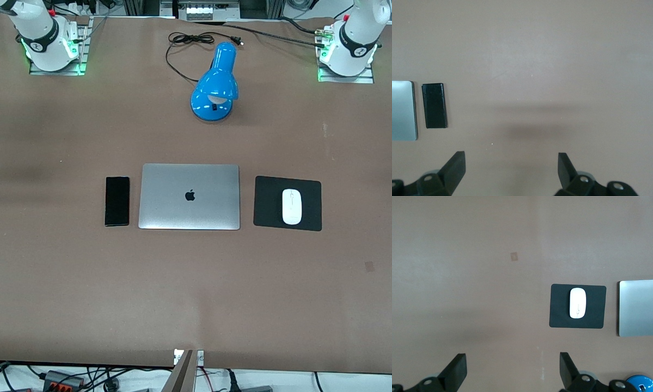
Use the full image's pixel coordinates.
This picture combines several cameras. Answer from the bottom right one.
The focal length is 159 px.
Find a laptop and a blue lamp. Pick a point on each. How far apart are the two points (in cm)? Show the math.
Laptop: pixel (635, 307), depth ≈ 59.3 cm
Blue lamp: pixel (641, 383), depth ≈ 59.7 cm
Offset in the image plane ≈ 28.6 cm
Depth offset = 59.7 - 59.3 = 0.4 cm
Distance = √(offset in the image plane² + depth offset²) = √(28.6² + 0.4²) = 28.6 cm
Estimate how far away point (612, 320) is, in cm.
59.9
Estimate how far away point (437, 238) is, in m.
0.558
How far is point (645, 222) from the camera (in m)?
0.569
